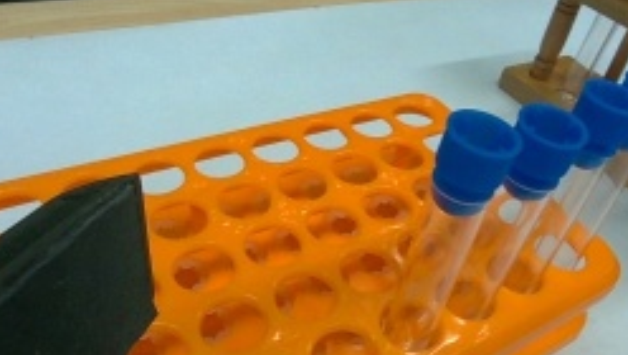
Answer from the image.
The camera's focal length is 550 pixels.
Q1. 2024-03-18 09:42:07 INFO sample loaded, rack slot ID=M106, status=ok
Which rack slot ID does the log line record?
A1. M106

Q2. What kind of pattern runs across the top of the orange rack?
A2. It has rows of round holes arranged in a grid.

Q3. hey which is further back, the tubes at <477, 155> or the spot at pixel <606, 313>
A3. the spot at pixel <606, 313>

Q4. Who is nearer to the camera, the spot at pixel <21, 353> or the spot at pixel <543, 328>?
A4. the spot at pixel <21, 353>

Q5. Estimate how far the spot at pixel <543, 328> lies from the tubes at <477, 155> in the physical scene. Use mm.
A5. roughly 91 mm

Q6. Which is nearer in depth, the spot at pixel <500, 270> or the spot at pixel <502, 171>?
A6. the spot at pixel <502, 171>

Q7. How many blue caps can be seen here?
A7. Three blue caps

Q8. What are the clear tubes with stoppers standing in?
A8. The orange plastic rack

